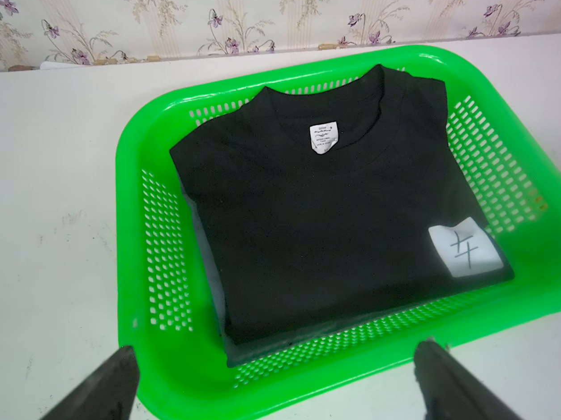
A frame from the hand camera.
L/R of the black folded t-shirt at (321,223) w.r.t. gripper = Right
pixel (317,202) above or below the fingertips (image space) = Above
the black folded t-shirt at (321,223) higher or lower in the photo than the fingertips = Higher
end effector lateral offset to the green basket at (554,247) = Right 23.1 cm
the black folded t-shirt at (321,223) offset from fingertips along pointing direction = 18.5 cm
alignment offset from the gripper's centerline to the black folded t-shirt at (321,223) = Right 4.0 cm, down 7.5 cm
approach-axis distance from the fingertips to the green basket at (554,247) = 14.3 cm
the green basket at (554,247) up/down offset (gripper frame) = Down 7.0 cm
